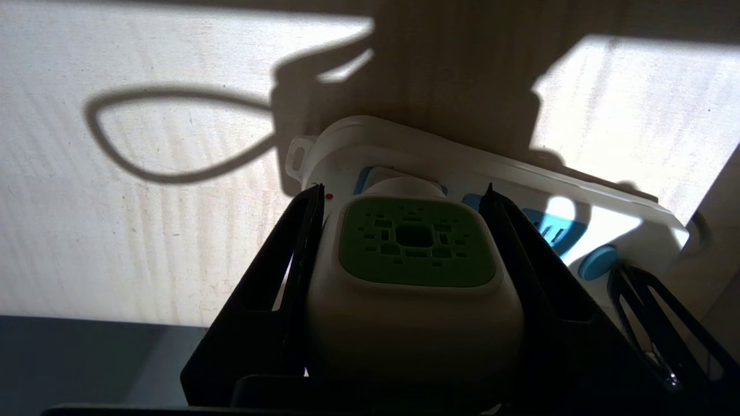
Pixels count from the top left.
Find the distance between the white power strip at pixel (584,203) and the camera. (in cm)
About 17.5 cm.

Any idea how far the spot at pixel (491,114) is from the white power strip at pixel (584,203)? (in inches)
About 2.4 in.

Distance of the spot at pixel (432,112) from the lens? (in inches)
About 6.7 in.

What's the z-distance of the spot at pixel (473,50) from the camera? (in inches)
About 6.1 in.

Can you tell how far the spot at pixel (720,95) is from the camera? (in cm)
About 16.5 cm.

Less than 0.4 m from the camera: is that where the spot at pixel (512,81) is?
Yes.

